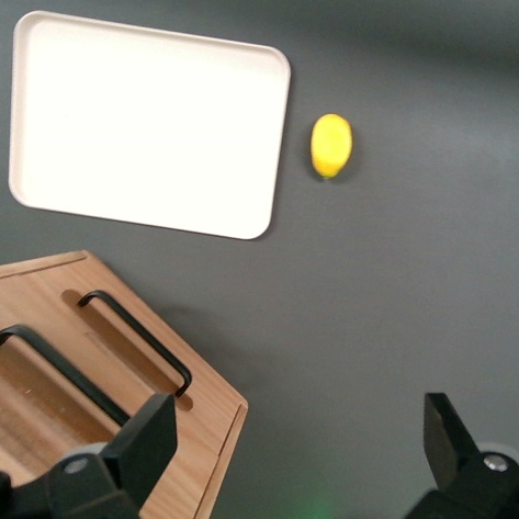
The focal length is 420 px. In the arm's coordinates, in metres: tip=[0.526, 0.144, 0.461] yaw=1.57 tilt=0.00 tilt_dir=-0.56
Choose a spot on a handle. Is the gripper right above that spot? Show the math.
Handle: at (101, 294)
Where the gripper would land: (318, 249)
Offset right in the image ≈ -0.266 m
Offset up in the image ≈ -0.036 m
Image right, in the arm's axes = (cos(yaw), sin(yaw)) = (cos(1.57), sin(1.57)) = (0.001, 1.000)
Image up, in the arm's axes = (-sin(yaw), cos(yaw)) = (-1.000, 0.001)
Move = offset right × image right + offset up × image up = -0.266 × (0.001, 1.000) + (-0.036) × (-1.000, 0.001) = (0.036, -0.266) m
Goal = tip + move = (0.526, 0.144) + (0.036, -0.266) = (0.562, -0.122) m
Length of the move = √(0.036² + (-0.266)²) = 0.268 m
Lined up (within 0.02 m)? 0.268 ≥ 0.02, so no
